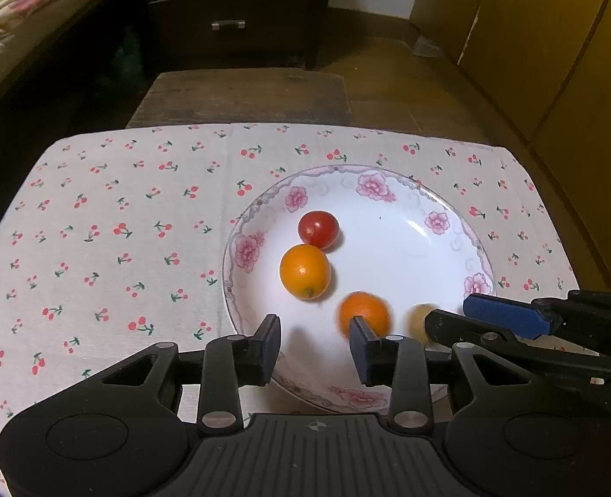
What's the range from the camera to the cherry-print cloth @ [113, 233]?
23.7 centimetres
Determine whether the smooth orange fruit @ [305, 271] is positioned farther from the camera than the dark wooden bench @ [240, 93].
No
Can you tell how far the white flowered plate @ [444, 224] is from the camera?
24.0 centimetres
How far back from the lens is the red tomato @ [318, 229]?
22.2 centimetres
Compare the depth of point [59, 368] and point [365, 365]. Which is farther?
Point [59, 368]
Distance, the cherry-print cloth @ [113, 233] to the dark wooden bench @ [240, 93]?
24.4 centimetres
What is the distance between the camera and point [163, 353]?
9.1 centimetres
